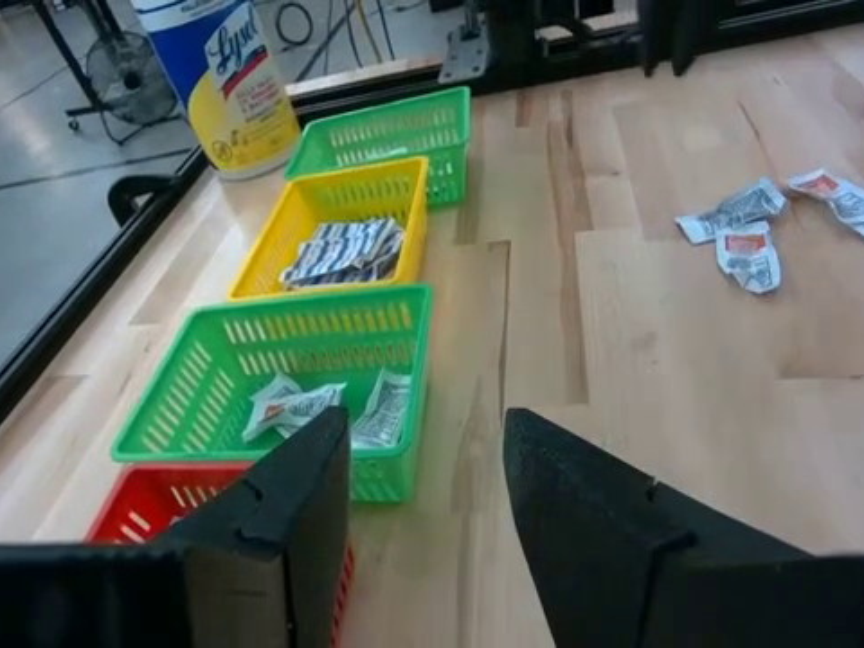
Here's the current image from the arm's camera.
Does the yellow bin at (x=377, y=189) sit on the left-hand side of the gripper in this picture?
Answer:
Yes.
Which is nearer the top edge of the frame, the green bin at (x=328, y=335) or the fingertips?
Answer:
The green bin at (x=328, y=335).
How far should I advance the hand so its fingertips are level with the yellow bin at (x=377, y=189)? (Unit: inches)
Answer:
14.5in.
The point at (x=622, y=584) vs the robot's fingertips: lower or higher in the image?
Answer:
Lower.
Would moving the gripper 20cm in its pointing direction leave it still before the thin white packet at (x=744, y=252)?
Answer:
Yes.
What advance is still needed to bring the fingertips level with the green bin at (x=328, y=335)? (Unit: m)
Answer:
0.231m.
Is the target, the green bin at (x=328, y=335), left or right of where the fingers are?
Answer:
Left.
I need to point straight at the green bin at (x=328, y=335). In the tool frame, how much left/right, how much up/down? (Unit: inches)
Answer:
1.6in left; 2.6in down.
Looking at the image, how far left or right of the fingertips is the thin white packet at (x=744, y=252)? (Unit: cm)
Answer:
21.0cm right.
